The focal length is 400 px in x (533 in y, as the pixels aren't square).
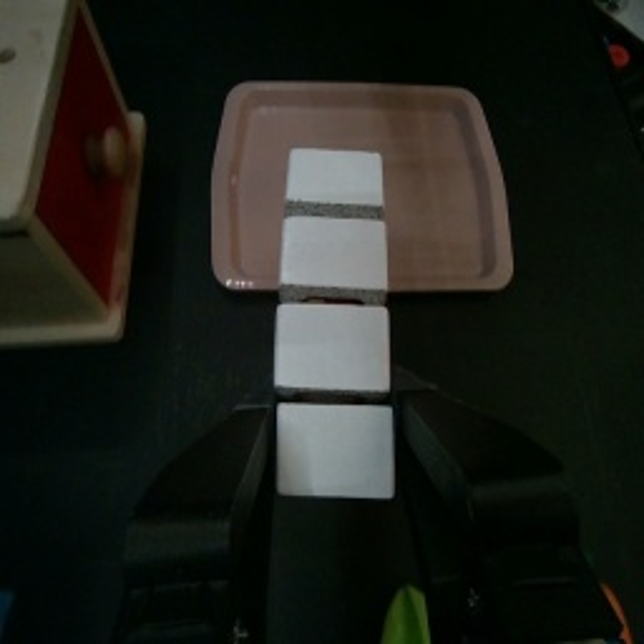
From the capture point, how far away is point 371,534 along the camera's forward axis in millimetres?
223

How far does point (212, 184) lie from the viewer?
284 millimetres

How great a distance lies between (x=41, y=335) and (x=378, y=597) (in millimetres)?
235

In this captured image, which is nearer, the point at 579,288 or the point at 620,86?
the point at 579,288

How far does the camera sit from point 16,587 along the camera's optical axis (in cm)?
20.9

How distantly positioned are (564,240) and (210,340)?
0.258 meters

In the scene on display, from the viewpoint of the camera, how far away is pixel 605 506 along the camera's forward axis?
232 millimetres

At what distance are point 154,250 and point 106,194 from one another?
39 mm

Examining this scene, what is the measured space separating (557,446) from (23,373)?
0.333m

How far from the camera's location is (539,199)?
0.297 meters

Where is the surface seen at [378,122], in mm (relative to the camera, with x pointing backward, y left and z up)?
(-311, -44, 121)

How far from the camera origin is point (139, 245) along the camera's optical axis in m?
0.274

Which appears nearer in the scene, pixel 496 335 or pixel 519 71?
pixel 496 335

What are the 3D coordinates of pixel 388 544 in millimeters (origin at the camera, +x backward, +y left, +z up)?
(-221, -37, -93)

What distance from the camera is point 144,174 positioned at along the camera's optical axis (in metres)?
0.292

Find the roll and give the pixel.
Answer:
(335, 247)

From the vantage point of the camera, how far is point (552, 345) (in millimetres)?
261

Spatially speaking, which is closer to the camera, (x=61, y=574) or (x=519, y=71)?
(x=61, y=574)
